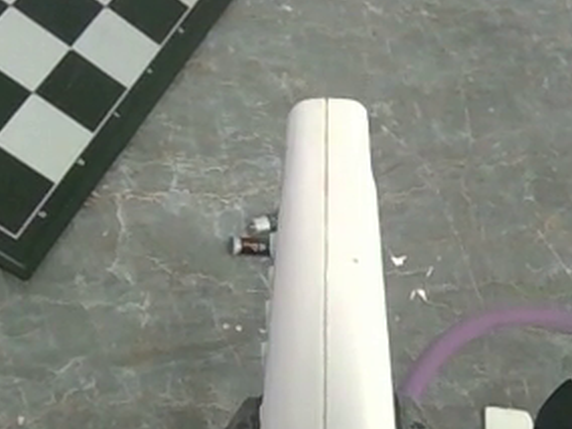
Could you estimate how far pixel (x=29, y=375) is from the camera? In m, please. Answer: 0.412 meters
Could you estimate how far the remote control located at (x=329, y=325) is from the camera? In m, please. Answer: 0.118 meters
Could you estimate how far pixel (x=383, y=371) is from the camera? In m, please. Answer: 0.114 meters
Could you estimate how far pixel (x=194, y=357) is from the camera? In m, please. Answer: 0.450 meters
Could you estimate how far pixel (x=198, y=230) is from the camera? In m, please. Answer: 0.482 meters
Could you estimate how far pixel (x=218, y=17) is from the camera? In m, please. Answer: 0.524 meters
